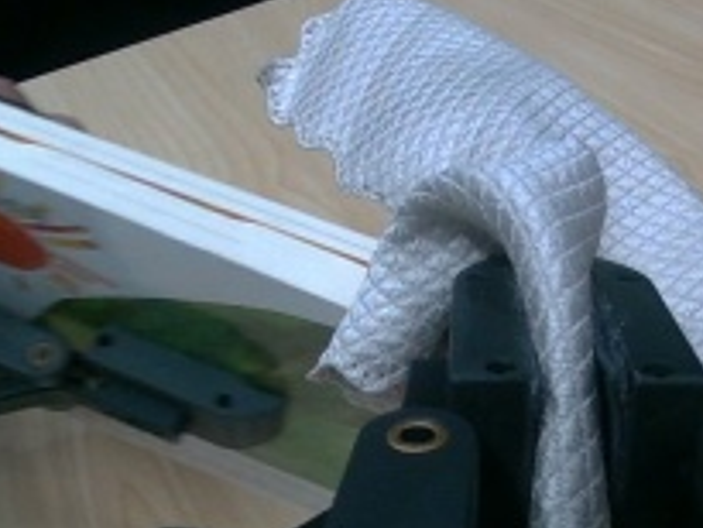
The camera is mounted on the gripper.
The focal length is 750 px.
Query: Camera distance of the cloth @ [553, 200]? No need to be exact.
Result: 4 in
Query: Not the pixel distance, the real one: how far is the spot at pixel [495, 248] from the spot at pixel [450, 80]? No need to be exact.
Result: 2 in
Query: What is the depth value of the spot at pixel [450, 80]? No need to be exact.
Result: 5 in
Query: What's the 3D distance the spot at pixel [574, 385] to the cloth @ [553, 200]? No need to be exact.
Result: 1 in
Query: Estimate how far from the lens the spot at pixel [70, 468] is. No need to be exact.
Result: 11 in
